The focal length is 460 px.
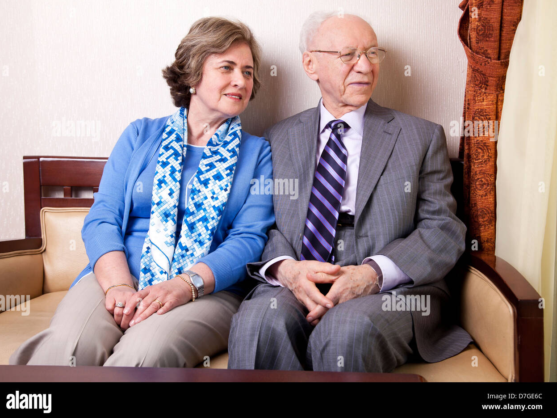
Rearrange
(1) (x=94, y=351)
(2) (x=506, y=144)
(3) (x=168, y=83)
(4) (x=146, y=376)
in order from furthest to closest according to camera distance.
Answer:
(3) (x=168, y=83) → (2) (x=506, y=144) → (1) (x=94, y=351) → (4) (x=146, y=376)

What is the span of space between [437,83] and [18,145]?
1.82 metres

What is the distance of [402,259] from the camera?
4.53 ft

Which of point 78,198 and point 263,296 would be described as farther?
point 78,198

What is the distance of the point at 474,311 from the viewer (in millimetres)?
1391

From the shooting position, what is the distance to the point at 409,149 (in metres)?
1.53

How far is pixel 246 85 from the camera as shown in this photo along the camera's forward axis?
1651 millimetres

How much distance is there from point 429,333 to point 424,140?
630 mm

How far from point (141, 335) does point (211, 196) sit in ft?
1.72

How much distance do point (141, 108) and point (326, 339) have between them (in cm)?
130

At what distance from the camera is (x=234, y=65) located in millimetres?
1637

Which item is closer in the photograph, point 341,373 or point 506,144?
point 341,373

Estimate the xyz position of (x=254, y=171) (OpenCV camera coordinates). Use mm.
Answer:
(-86, -139, 1663)

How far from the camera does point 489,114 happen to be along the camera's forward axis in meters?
1.57

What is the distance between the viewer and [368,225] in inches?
59.4

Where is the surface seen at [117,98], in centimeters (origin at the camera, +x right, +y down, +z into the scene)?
(-69, -48, 196)

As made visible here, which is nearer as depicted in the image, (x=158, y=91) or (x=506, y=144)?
(x=506, y=144)

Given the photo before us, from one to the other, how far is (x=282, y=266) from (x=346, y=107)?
629 mm

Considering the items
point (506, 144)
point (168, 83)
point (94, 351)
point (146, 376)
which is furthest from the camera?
point (168, 83)

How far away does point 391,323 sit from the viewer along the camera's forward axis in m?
1.25

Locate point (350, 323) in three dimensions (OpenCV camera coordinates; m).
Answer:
(0.19, 0.30, 1.20)

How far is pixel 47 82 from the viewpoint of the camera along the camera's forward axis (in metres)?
1.95
